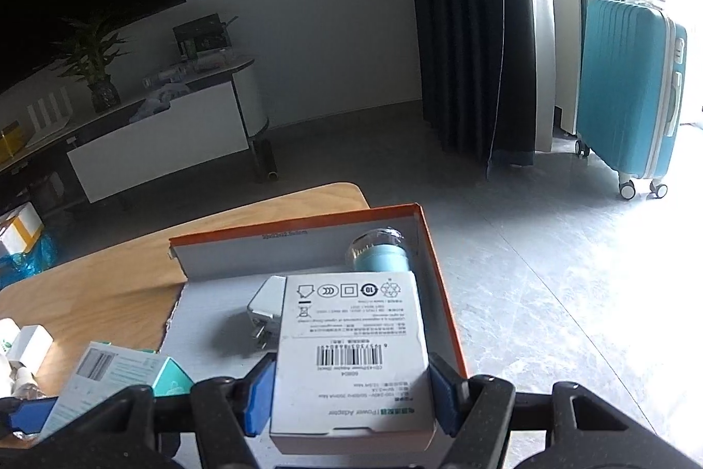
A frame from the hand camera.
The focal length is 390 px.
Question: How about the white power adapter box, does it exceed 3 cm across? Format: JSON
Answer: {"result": true}

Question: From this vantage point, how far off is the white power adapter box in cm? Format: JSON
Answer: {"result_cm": 12.3}

